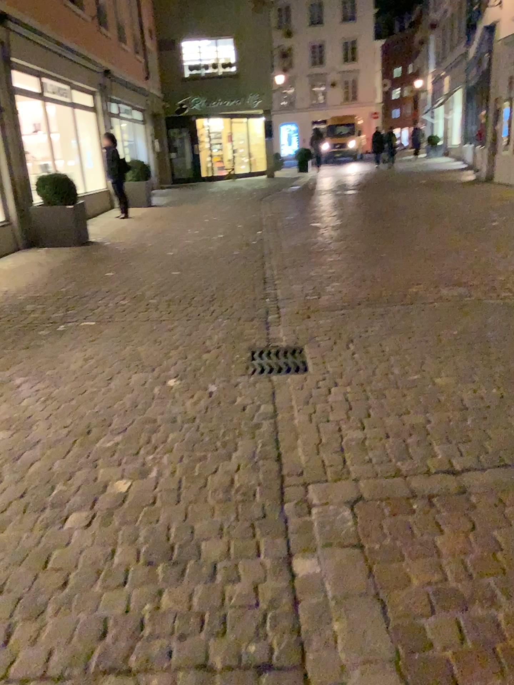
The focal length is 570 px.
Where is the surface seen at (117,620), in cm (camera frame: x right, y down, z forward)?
(-41, 85, 168)

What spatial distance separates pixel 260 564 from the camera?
1.90 m

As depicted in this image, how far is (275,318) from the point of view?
14.9 feet

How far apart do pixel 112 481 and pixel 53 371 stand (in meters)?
1.45

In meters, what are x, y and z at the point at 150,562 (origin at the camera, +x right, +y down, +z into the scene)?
(-0.36, 0.77, 1.92)

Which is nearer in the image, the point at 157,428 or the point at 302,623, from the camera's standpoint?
the point at 302,623

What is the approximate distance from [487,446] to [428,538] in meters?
0.74

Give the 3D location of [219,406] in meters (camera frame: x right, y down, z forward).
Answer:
(-0.20, 0.39, 3.09)

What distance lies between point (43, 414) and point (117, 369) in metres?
0.69

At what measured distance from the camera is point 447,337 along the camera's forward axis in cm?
389

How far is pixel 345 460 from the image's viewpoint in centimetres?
249

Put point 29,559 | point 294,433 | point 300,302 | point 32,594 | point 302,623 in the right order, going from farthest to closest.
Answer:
point 300,302 → point 294,433 → point 29,559 → point 32,594 → point 302,623

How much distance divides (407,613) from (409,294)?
3.57 m

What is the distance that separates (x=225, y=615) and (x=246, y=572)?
192 millimetres

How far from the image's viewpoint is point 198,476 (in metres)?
2.41

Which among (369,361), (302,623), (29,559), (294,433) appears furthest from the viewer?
(369,361)

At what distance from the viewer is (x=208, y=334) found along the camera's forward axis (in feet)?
13.9

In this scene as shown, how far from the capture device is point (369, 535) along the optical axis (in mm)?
2012

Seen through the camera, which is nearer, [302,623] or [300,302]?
[302,623]

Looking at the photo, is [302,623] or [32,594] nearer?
[302,623]

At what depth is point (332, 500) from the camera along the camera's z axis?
7.29ft

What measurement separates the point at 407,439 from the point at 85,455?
1.48 metres

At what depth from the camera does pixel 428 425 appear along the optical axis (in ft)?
9.00
